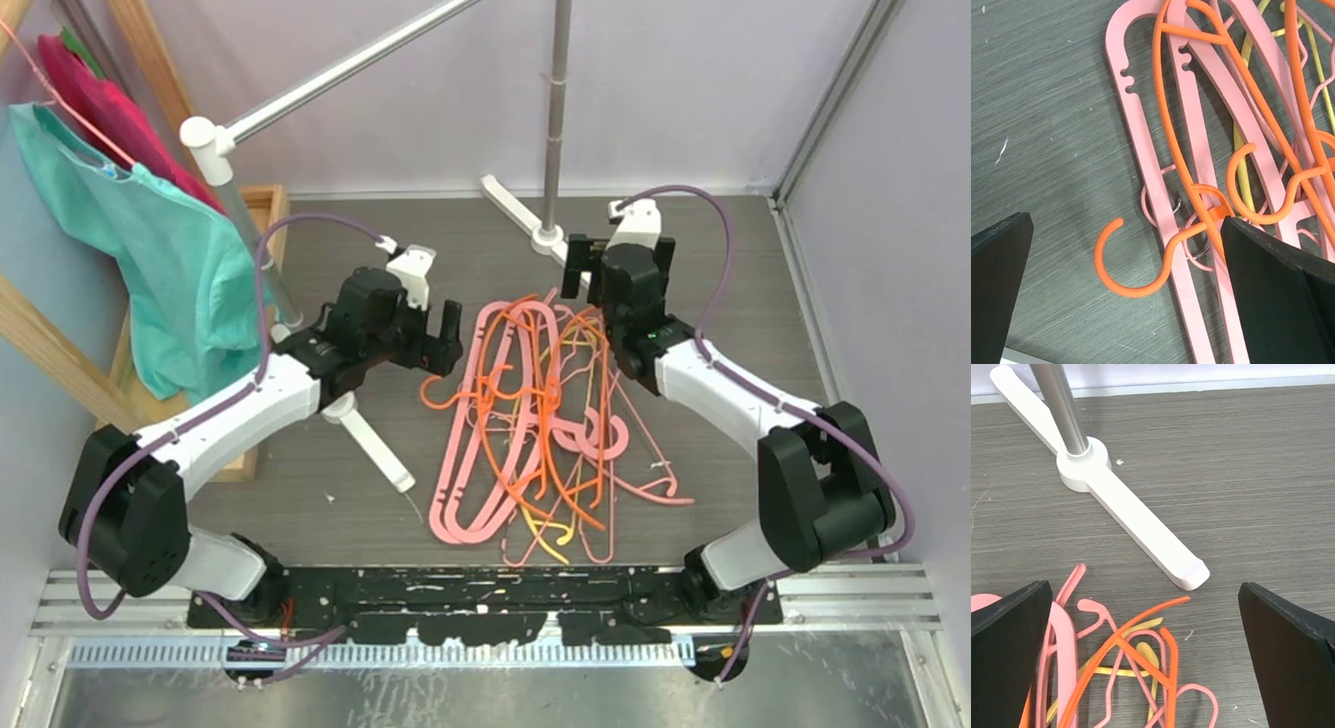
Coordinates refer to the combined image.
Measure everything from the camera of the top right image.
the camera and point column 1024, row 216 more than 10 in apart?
no
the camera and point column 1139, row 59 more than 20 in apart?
no
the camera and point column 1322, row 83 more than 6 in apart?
yes
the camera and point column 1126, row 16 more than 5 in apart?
yes
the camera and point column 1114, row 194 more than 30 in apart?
no
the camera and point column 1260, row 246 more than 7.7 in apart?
no
